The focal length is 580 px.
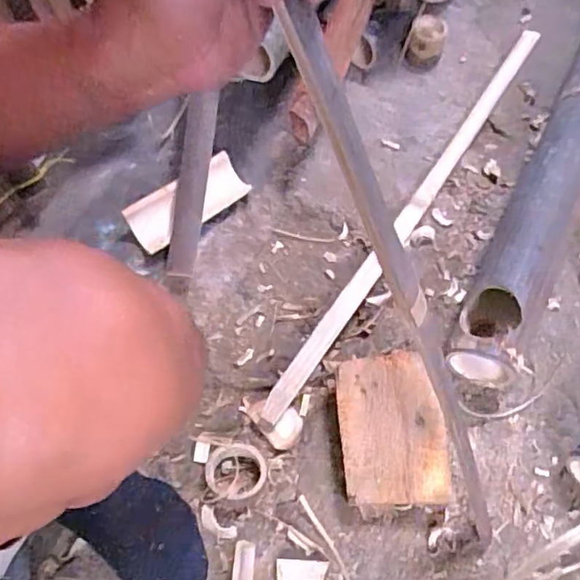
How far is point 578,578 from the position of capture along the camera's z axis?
0.567 metres

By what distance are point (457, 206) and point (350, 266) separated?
176 mm

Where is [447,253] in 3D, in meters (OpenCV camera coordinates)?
(0.213, -0.047, 0.763)

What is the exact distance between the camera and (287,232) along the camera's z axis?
800 mm

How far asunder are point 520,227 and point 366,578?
17.29 inches

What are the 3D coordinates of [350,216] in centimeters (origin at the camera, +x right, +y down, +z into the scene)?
(8.4, -9.5, 78.8)

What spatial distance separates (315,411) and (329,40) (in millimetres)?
529

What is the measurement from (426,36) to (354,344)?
0.486 meters

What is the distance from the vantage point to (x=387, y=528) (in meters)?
0.606

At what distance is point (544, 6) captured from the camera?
944mm

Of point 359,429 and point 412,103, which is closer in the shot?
point 359,429

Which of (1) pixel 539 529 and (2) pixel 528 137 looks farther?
(2) pixel 528 137

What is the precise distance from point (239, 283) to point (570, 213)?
434 millimetres

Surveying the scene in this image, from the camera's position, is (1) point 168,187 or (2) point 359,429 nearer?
(2) point 359,429

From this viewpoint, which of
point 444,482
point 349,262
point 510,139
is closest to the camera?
point 444,482

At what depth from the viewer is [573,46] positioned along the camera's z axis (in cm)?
88.9

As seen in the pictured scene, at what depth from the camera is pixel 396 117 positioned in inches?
33.97

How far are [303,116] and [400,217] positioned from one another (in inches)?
7.10

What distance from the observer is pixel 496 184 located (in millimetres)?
814

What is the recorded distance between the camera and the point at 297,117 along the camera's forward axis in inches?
30.36

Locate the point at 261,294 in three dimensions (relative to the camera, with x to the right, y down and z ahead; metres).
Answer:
(-0.035, 0.009, 0.756)

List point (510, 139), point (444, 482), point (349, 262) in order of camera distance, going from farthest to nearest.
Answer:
point (510, 139) > point (349, 262) > point (444, 482)

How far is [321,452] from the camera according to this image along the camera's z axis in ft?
2.113
